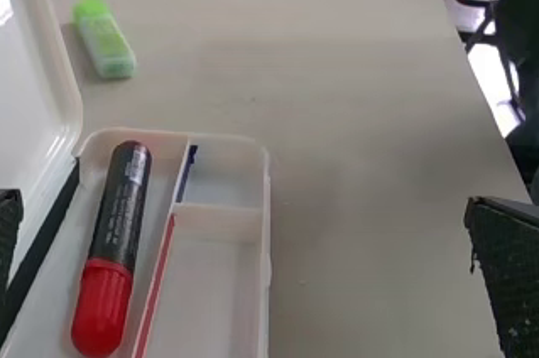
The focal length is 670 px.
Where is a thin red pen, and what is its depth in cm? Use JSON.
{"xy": [141, 357], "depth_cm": 21.2}
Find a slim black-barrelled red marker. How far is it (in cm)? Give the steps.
Location: (112, 250)
Edge pixels: (90, 246), (135, 254)
Size in pixels = sqrt((135 - 90)**2 + (254 - 246)**2) = 46 px
Physical size ~ 1.6 cm
Depth = focal length * physical size / size in pixels = 670 * 1.6 / 46 = 23.3 cm
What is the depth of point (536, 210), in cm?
9.0
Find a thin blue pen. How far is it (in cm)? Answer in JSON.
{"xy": [188, 168], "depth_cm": 30.5}
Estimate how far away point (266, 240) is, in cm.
25.8
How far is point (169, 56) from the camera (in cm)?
44.4
